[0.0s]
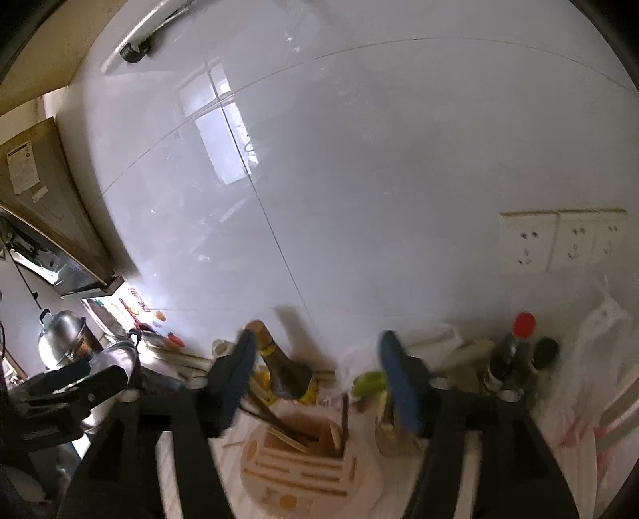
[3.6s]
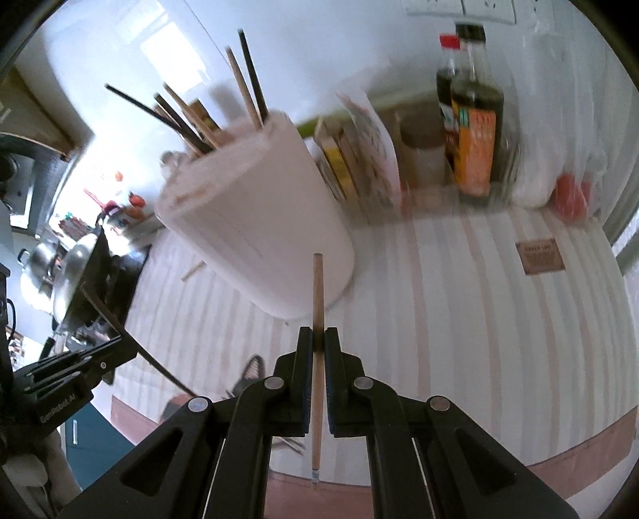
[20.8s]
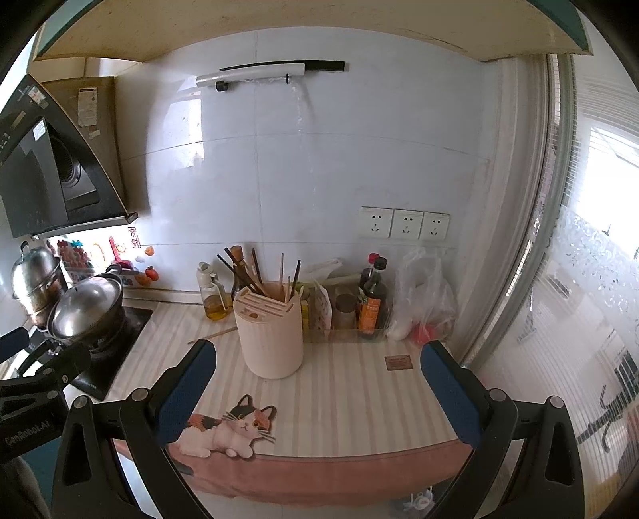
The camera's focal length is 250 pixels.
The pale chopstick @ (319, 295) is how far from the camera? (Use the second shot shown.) The depth is 141mm.
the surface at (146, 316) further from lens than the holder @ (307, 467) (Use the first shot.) yes
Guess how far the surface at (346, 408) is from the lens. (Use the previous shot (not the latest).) It's roughly 68mm from the lens.
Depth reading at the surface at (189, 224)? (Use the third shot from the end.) It's 319mm away.
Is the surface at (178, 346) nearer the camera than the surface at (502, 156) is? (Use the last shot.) no
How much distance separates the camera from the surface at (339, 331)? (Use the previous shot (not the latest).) Looks like 293mm.
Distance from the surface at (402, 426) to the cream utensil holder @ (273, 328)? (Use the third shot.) About 382mm.
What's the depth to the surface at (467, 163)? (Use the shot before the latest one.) 245mm, roughly.
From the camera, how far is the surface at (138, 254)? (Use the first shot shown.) 396mm from the camera.
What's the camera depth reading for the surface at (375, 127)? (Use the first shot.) Looks like 198mm.
